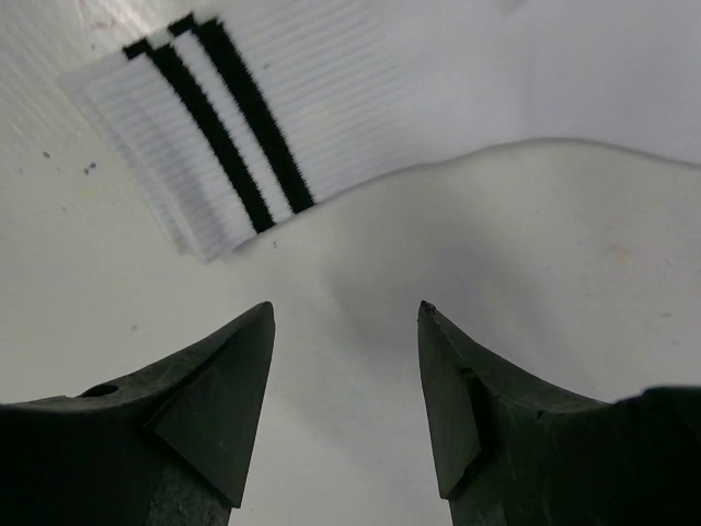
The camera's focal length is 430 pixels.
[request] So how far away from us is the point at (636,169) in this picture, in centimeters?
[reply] It's about 17.6 cm away.
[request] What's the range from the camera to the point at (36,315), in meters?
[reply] It's roughly 0.200 m from the lens.
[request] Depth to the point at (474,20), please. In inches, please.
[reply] Roughly 6.0 in.
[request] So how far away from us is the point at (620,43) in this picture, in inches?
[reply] The camera is 6.1 in from the point at (620,43).
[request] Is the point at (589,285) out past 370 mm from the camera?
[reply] No.
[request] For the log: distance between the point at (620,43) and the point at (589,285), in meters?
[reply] approx 0.102 m
